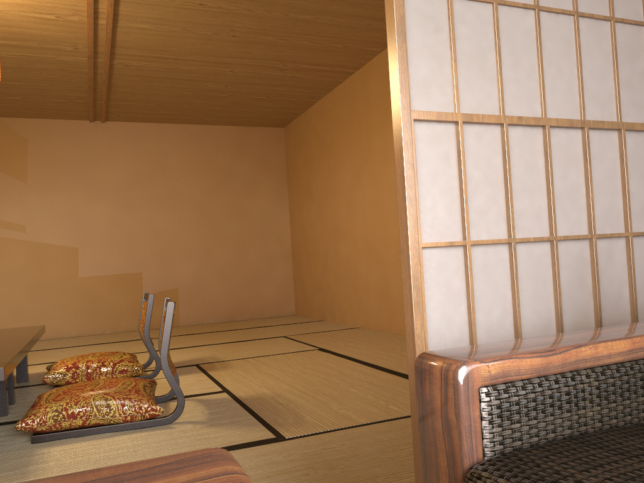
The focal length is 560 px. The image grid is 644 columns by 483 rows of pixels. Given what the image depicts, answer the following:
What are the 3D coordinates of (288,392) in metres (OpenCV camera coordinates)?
(-0.17, 0.74, 2.95)

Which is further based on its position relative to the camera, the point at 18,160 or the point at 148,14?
the point at 18,160

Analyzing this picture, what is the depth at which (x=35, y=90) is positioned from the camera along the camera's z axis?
5364 mm

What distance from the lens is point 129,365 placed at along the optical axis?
346 centimetres

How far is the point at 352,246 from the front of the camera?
5675 millimetres

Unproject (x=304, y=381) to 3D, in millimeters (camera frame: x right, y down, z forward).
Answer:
(-100, 742, 3215)

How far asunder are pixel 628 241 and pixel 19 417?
279 centimetres

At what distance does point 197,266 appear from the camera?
6.93m

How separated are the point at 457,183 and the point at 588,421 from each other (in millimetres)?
1843

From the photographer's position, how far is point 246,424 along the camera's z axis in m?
2.41

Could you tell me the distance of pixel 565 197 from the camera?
322 centimetres

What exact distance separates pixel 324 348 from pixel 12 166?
4260 mm

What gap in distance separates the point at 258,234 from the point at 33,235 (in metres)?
2.61

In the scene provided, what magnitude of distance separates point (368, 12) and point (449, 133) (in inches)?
68.7

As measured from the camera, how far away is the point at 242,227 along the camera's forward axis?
23.5ft

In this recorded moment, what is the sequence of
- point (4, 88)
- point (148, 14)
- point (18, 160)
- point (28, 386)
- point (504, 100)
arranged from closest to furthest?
point (504, 100) < point (28, 386) < point (148, 14) < point (4, 88) < point (18, 160)

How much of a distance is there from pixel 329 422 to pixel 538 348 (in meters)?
1.63

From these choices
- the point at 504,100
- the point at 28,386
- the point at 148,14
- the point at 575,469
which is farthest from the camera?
the point at 148,14

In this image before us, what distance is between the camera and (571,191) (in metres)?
3.07

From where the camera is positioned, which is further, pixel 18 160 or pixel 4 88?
pixel 18 160

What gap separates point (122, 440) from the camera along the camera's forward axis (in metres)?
2.28

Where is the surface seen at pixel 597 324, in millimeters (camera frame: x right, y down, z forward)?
(718, 188, 1452)

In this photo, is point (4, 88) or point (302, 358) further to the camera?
point (4, 88)
